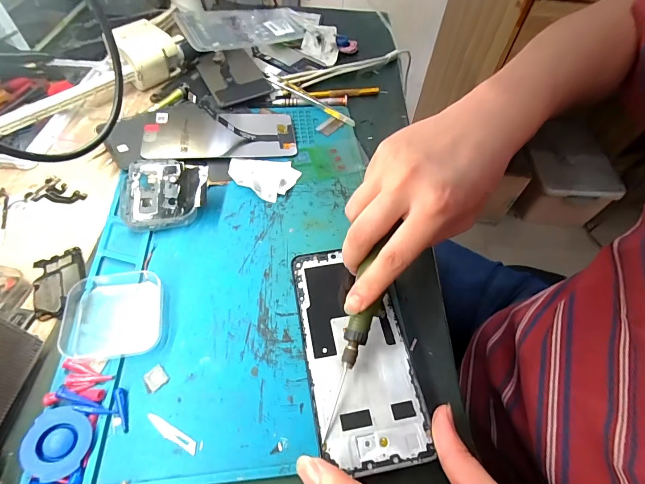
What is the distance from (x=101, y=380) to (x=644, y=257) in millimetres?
392

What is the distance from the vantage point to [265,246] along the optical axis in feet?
1.005

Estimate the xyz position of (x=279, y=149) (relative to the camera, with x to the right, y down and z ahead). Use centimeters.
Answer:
(-4.8, -10.1, 37.5)

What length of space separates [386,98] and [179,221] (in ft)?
0.995

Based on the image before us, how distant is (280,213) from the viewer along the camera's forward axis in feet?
1.078

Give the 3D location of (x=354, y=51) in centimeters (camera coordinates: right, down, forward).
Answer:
(4.7, -27.9, 50.2)

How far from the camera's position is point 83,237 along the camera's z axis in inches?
12.07

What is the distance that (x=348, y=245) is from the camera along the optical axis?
235mm

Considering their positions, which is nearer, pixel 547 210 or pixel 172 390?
pixel 172 390

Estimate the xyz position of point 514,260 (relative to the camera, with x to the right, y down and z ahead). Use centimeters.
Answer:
(61.4, 6.0, 109.2)

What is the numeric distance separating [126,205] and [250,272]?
0.128m

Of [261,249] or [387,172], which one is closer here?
[387,172]

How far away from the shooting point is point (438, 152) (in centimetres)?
22.0

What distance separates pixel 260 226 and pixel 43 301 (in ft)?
0.585

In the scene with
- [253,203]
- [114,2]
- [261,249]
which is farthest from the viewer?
[114,2]

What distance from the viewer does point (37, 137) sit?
0.375 meters

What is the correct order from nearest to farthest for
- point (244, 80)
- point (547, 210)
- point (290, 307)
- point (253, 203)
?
point (290, 307) < point (253, 203) < point (244, 80) < point (547, 210)

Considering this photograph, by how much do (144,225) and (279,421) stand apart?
0.654ft

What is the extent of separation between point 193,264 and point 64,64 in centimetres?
37.1

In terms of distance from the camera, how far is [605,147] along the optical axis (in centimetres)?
114.2

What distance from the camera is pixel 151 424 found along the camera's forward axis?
0.728 feet

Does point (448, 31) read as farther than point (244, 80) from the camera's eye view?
Yes

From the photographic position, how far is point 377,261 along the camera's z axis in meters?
0.223
